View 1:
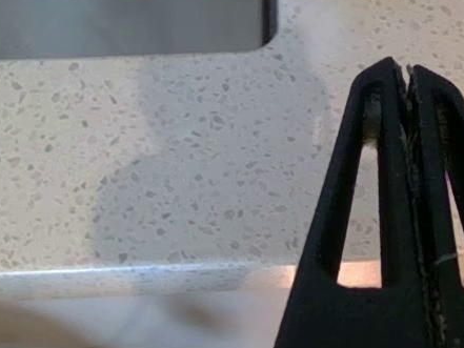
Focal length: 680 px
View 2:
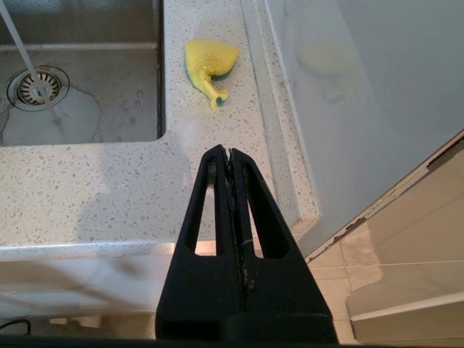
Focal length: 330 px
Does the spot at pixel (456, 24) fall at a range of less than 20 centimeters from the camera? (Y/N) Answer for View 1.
N
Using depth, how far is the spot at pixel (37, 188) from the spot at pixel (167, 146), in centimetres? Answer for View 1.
5.7 centimeters
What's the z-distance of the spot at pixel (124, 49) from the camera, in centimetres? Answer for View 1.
59.9 centimeters
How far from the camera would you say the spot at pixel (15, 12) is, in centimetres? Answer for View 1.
62.7 centimeters
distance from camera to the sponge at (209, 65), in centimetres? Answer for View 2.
35.3 centimeters
